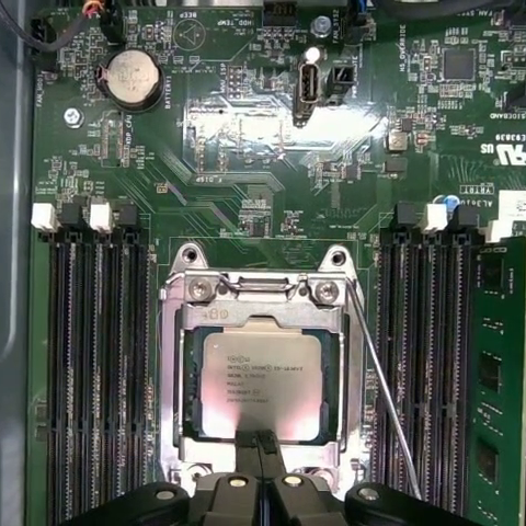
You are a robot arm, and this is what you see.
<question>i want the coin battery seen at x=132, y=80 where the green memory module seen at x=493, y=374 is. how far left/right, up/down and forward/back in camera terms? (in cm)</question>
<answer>12 to the right, 10 down, 2 back</answer>
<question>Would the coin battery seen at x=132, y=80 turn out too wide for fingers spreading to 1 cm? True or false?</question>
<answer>True.</answer>
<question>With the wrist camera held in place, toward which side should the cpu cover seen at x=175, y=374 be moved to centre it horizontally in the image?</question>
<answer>right</answer>
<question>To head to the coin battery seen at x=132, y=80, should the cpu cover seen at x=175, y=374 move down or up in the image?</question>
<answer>up</answer>
